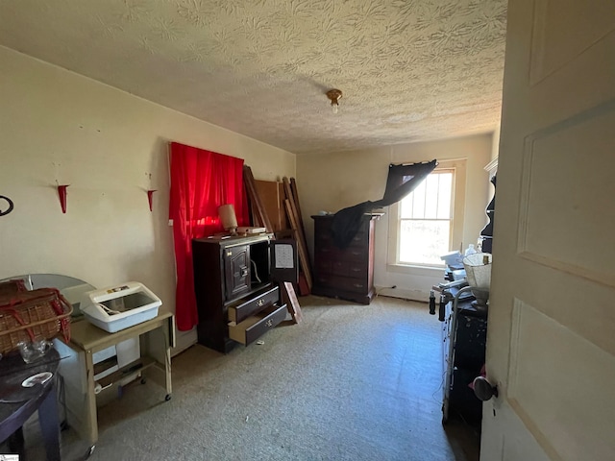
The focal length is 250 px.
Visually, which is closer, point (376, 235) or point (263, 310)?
point (263, 310)

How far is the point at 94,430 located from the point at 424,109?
3488 millimetres

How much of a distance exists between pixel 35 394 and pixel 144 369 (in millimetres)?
1077

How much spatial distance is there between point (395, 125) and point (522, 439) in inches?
115

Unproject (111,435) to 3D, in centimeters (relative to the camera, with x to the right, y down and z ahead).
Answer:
(-126, 132, 164)

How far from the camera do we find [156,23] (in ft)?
4.24

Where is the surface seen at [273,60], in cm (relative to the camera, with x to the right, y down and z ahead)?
(-22, -108, 162)

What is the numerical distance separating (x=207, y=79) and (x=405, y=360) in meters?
2.94

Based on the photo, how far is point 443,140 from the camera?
11.7ft

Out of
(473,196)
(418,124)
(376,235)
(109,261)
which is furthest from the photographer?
(376,235)

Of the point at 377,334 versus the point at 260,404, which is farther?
the point at 377,334

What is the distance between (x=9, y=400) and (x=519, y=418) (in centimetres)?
182

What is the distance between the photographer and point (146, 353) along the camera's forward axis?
2131mm

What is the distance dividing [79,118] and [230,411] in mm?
2384

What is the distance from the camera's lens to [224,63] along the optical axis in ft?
5.43

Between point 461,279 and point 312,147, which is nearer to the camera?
point 461,279

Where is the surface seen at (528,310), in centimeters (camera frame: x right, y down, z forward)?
(56, 20, 65)

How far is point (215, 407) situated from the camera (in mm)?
1875

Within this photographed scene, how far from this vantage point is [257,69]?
1.72 meters

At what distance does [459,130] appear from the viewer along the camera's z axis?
3133 mm

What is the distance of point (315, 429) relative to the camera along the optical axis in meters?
1.69

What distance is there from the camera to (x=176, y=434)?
1.65m

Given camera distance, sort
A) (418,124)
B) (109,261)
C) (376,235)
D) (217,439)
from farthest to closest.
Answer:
(376,235) > (418,124) > (109,261) > (217,439)
